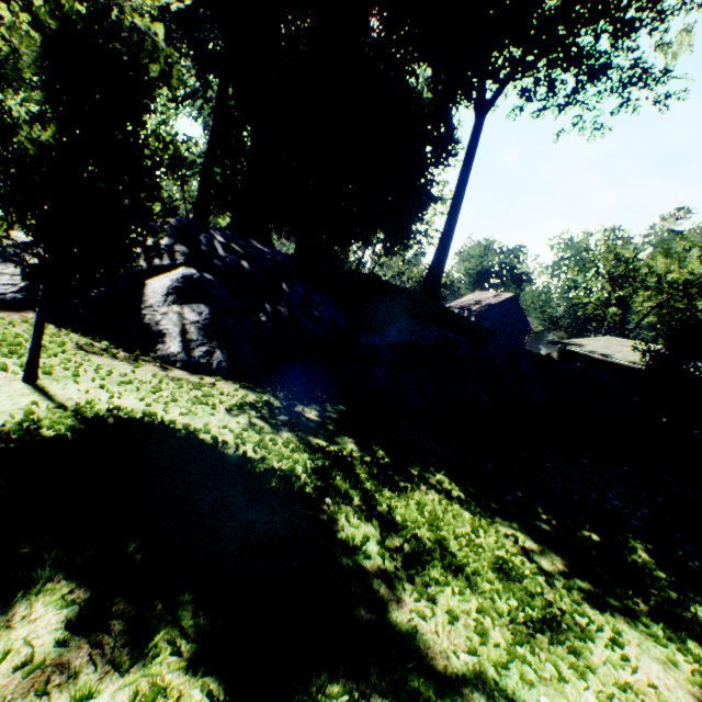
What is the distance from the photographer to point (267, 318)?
8.35 m

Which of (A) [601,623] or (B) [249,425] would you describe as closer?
(A) [601,623]

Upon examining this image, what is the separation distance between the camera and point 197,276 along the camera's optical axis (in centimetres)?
759

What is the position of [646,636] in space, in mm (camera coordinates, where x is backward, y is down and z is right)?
(-3287, 2676, 2768)

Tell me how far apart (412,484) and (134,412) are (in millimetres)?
3737

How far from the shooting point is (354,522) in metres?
3.57

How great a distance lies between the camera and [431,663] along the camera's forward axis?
2.40 metres

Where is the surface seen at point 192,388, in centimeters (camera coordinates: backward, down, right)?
(-585, 63, -264)

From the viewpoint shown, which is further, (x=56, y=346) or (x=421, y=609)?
(x=56, y=346)

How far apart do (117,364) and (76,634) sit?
499 centimetres

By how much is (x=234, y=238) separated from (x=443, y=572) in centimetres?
975

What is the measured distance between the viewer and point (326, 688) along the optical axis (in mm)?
2049

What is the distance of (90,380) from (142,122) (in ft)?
11.7

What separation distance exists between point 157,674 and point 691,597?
5541mm

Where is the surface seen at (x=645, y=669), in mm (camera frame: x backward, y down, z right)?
(-2885, 2619, 2420)

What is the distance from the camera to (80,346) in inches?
246

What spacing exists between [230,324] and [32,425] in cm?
427

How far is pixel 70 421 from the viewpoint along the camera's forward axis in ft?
13.0

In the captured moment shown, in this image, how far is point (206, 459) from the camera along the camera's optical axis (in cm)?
396

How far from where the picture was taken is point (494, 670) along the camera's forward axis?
247 centimetres

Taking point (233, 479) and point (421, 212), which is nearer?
point (233, 479)

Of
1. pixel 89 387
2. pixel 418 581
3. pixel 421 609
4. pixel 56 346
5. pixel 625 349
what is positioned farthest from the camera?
pixel 625 349

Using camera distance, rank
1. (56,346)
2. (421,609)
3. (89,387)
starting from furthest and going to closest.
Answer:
(56,346) > (89,387) > (421,609)
